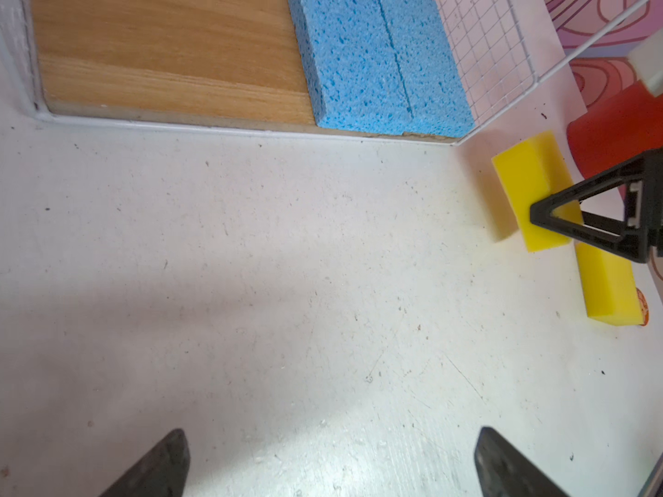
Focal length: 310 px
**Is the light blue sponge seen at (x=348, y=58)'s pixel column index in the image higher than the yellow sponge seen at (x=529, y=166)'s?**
no

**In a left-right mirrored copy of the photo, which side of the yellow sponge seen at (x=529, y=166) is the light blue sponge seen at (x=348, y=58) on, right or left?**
right

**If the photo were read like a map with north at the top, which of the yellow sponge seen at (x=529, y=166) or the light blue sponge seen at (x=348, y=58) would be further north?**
the light blue sponge

